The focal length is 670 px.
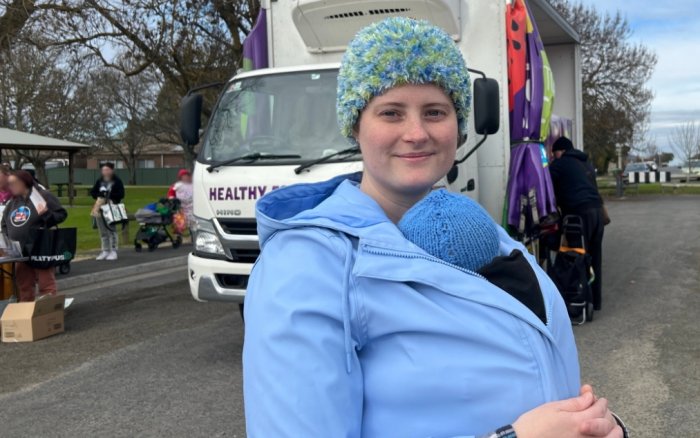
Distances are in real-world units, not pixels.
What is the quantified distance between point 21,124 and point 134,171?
140ft

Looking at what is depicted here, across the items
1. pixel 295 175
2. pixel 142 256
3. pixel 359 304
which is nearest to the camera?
pixel 359 304

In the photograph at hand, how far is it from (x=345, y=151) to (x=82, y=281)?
6768 millimetres

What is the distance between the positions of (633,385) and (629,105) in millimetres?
27629

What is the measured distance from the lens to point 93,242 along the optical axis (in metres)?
15.5

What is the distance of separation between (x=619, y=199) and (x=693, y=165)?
29594 mm

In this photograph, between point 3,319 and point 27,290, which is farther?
point 27,290

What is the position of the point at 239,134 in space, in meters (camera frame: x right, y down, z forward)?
(-0.98, -0.75, 5.95)

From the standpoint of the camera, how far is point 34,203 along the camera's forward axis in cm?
818

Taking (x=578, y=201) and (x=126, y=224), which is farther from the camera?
(x=126, y=224)

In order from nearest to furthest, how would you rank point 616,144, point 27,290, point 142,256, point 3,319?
point 3,319
point 27,290
point 142,256
point 616,144

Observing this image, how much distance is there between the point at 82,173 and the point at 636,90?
60002 mm

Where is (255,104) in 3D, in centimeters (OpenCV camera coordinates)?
(-85, -103, 601)

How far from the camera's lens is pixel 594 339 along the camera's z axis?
21.0ft

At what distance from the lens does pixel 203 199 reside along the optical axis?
5.78 meters

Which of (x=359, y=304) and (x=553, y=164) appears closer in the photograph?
(x=359, y=304)

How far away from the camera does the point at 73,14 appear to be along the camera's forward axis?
46.8 ft

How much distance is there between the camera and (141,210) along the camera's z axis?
551 inches

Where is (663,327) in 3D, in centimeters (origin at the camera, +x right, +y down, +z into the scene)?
(321, 111, 684)

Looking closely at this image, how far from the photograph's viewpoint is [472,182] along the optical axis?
6.13m

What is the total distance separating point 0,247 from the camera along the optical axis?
789cm

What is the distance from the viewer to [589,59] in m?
29.4

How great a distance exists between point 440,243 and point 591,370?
464cm
